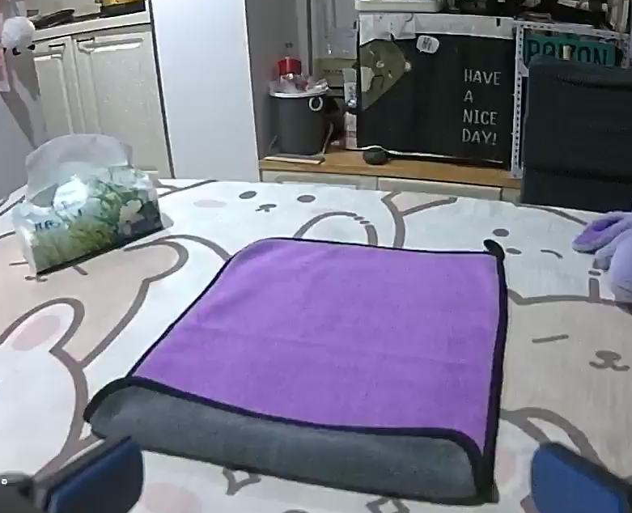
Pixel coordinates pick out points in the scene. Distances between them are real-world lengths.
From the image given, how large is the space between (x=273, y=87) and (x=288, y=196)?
1.750m

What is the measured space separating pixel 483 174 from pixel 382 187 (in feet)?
1.305

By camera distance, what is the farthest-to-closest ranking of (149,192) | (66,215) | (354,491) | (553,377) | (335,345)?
(149,192) > (66,215) > (335,345) > (553,377) > (354,491)

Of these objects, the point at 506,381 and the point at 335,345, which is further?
the point at 335,345

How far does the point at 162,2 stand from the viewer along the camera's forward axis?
2280 millimetres

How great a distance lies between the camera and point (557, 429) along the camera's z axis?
402mm

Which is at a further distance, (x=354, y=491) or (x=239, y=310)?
(x=239, y=310)

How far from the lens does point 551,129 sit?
123.6 centimetres

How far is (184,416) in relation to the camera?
418mm

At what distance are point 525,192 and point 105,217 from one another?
0.984 m

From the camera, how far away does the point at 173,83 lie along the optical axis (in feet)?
8.024

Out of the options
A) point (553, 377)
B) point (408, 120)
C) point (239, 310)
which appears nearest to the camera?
point (553, 377)

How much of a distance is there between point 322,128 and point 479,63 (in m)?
0.712

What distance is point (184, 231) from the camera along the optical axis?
29.16 inches

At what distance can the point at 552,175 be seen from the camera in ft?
4.221

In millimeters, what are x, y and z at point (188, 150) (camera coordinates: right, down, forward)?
(-560, -467, 2580)

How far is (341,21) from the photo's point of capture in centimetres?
256.6

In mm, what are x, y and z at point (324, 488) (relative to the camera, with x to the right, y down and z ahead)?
(5, 151, 374)

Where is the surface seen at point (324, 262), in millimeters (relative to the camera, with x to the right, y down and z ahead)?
(8, 6, 633)

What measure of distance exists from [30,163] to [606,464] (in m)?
0.651

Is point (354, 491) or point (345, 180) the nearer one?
point (354, 491)

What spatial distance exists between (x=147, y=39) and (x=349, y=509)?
7.964 ft

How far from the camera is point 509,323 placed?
0.527 meters
